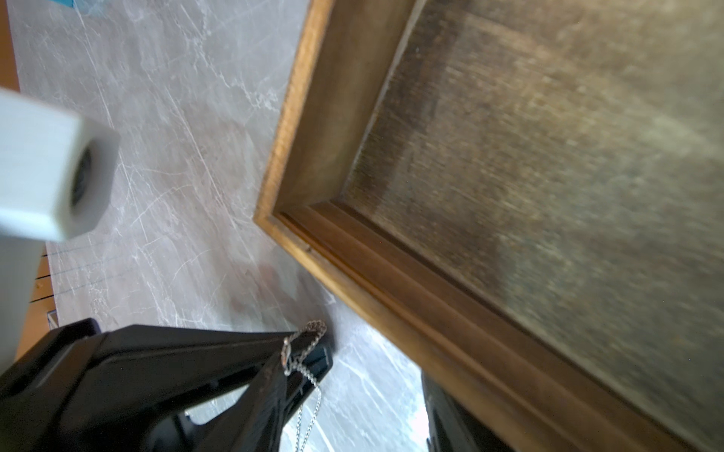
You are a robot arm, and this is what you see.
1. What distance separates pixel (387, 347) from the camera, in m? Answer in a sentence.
Pixel (387, 347) has a depth from the camera of 0.105 m.
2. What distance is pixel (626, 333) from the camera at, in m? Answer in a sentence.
In camera coordinates, pixel (626, 333) has a depth of 0.067 m.
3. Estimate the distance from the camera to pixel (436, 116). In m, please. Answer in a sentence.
Pixel (436, 116) sits 0.079 m from the camera.
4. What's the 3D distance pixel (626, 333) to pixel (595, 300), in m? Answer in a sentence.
Taking depth into account, pixel (626, 333) and pixel (595, 300) are 0.010 m apart.
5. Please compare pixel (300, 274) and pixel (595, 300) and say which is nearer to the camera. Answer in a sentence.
In the comparison between pixel (300, 274) and pixel (595, 300), the closer to the camera is pixel (595, 300).
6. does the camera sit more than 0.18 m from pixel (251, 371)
no
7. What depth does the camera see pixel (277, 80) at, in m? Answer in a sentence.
The camera depth at pixel (277, 80) is 0.108 m.
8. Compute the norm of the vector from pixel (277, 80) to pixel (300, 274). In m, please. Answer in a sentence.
The distance of pixel (277, 80) from pixel (300, 274) is about 0.081 m.
